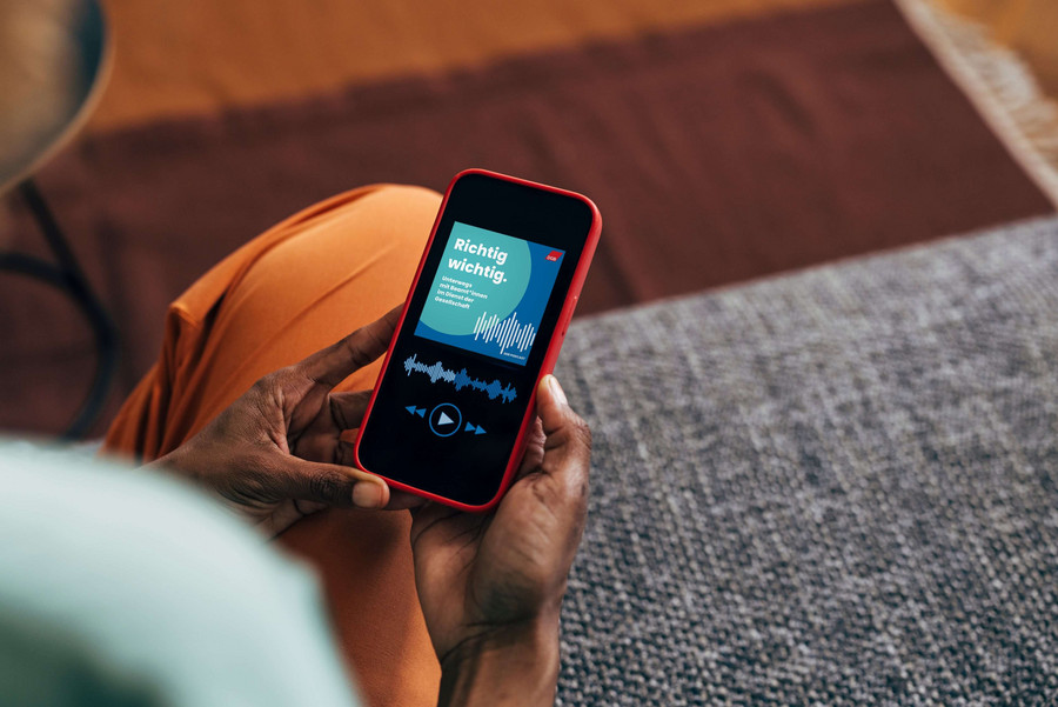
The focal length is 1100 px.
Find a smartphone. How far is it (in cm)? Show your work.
Position in the image: (479, 339)
Opposite edges: (420, 494), (537, 184)
Apparent size = sqrt((537 - 420)^2 + (494 - 184)^2) = 331 px
Actual size ≈ 14.3 cm
Depth = focal length * actual size / apparent size = 1100 * 14.3 / 331 = 47.5 cm
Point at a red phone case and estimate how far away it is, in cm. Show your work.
Position in the image: (547, 357)
Opposite edges: (432, 500), (556, 187)
Apparent size = sqrt((556 - 432)^2 + (500 - 187)^2) = 337 px
Actual size ≈ 14.2 cm
Depth = focal length * actual size / apparent size = 1100 * 14.2 / 337 = 46.4 cm
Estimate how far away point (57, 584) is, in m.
0.221
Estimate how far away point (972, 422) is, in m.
0.546
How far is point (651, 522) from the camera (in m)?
0.530
